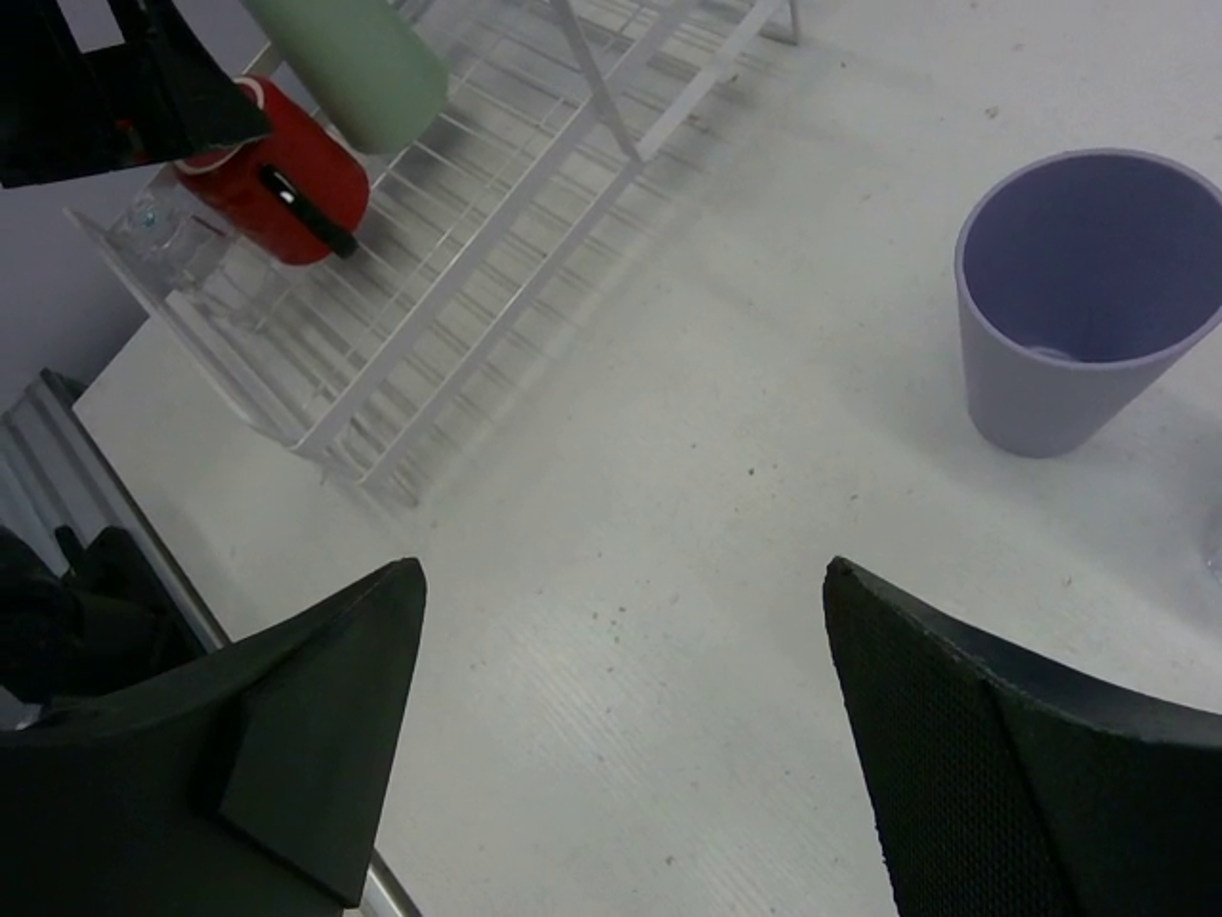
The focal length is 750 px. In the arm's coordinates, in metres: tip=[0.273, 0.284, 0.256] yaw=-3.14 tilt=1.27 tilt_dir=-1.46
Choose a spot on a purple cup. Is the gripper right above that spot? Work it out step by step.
Purple cup: pixel (1089, 258)
Where the gripper would land: (791, 678)
Gap right in the picture ~ 0.143 m
Gap up in the picture ~ 0.153 m
Picture right, in the arm's axes = (cos(yaw), sin(yaw)) = (cos(-3.14), sin(-3.14)) = (-1.000, -0.002)
Picture up, in the arm's axes = (-sin(yaw), cos(yaw)) = (0.002, -1.000)
Move = gap right * picture right + gap up * picture up = 0.143 * (-1.000, -0.002) + 0.153 * (0.002, -1.000) = (-0.143, -0.153) m
Target = tip + move = (0.273, 0.284) + (-0.143, -0.153) = (0.130, 0.131) m
Distance to move = sqrt((-0.143)**2 + (-0.153)**2) = 0.209 m
Lined up (within 0.02 m)? 0.209 >= 0.02, so no
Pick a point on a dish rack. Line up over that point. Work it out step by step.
Dish rack: pixel (340, 358)
Where the gripper would land: (791, 678)
Gap right in the picture ~ -0.293 m
Gap up in the picture ~ 0.224 m
Picture right, in the arm's axes = (cos(yaw), sin(yaw)) = (cos(-3.14), sin(-3.14)) = (-1.000, -0.002)
Picture up, in the arm's axes = (-sin(yaw), cos(yaw)) = (0.002, -1.000)
Move = gap right * picture right + gap up * picture up = -0.293 * (-1.000, -0.002) + 0.224 * (0.002, -1.000) = (0.293, -0.223) m
Target = tip + move = (0.273, 0.284) + (0.293, -0.223) = (0.566, 0.061) m
Distance to move = sqrt(0.293**2 + (-0.223)**2) = 0.368 m
Lined up to begin with (within 0.02 m)? 0.368 >= 0.02, so no
